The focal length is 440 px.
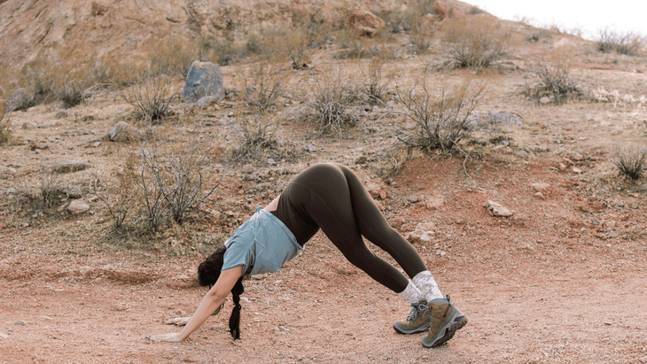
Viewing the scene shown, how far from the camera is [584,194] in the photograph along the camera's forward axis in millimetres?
4688

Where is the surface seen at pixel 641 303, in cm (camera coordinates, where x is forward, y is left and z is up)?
(279, -201, -77)

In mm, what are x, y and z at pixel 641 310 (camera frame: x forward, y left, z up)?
(2605, -1878, -760)

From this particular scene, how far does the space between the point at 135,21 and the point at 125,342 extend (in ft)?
43.2

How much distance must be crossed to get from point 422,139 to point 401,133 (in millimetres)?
527

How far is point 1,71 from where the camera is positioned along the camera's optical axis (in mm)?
10062

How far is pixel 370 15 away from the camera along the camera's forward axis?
13555mm

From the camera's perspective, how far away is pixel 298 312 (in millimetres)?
3195

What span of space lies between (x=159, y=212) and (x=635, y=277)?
4.02m

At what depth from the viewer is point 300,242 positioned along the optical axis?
2418 millimetres

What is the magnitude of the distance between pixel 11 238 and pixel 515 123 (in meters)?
6.23

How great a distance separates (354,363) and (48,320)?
1.94 m

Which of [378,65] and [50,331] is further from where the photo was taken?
[378,65]

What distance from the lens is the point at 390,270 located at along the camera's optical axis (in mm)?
2271

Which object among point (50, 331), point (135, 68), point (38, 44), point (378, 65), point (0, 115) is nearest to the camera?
point (50, 331)

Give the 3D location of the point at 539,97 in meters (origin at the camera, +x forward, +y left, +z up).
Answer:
(7.72, -3.78, 1.47)

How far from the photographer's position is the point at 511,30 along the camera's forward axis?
13906 mm

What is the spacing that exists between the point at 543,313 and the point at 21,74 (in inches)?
518

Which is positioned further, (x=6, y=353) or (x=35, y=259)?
(x=35, y=259)

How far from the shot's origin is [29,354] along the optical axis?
199 centimetres

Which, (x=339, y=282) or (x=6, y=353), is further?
(x=339, y=282)

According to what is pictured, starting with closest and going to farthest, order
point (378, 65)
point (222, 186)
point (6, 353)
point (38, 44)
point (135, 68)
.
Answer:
point (6, 353) < point (222, 186) < point (378, 65) < point (135, 68) < point (38, 44)

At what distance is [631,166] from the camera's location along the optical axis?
4770mm
